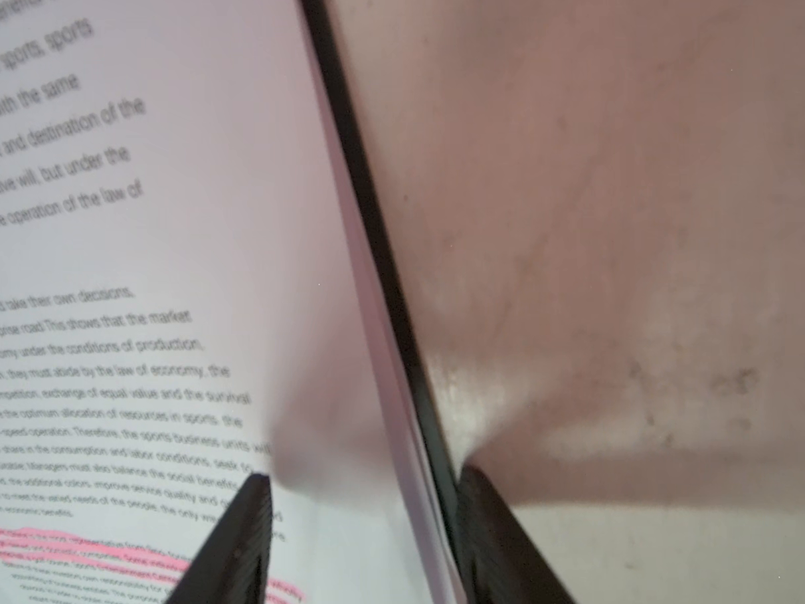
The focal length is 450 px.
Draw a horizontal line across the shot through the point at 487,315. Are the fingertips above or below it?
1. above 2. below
2
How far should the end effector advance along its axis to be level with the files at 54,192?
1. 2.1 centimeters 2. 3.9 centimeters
1
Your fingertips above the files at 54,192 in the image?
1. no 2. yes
1
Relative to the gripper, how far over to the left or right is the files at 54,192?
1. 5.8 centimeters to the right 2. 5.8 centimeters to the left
2
